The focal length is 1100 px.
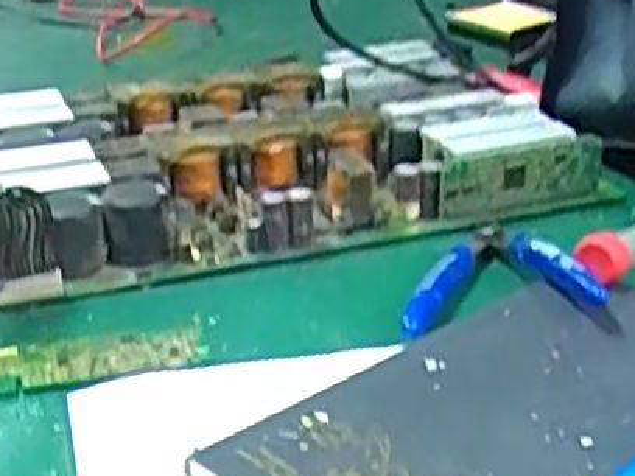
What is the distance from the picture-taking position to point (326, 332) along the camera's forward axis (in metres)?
0.451

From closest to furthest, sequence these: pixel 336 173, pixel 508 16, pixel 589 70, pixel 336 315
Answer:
pixel 336 315 < pixel 336 173 < pixel 589 70 < pixel 508 16

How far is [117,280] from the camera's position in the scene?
492 millimetres

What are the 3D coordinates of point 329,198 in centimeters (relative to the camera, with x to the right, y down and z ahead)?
(0.6, -2.0, 54.3)

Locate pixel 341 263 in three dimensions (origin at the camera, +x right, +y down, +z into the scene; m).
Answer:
(0.011, 0.012, 0.526)

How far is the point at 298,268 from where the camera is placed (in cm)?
51.7

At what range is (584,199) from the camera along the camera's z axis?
0.573 meters

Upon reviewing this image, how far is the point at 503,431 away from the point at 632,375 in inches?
2.60

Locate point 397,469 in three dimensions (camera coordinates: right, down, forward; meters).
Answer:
(0.025, 0.074, 0.353)

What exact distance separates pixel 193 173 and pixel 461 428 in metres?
0.227

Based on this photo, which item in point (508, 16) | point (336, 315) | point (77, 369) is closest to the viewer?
point (77, 369)

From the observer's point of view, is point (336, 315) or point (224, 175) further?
point (224, 175)

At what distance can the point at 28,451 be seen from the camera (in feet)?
1.247

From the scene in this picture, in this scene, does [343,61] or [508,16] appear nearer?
[343,61]

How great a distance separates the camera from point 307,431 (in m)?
0.368

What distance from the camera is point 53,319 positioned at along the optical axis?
0.474 m

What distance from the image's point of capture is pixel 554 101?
67.1cm

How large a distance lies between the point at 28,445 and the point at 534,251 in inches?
9.00

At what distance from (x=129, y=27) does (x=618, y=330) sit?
2.013 ft

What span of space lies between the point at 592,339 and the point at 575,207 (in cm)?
15.8

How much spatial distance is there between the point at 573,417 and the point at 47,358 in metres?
0.199

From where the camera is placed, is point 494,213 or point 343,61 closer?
point 494,213

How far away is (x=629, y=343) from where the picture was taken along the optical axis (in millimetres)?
422
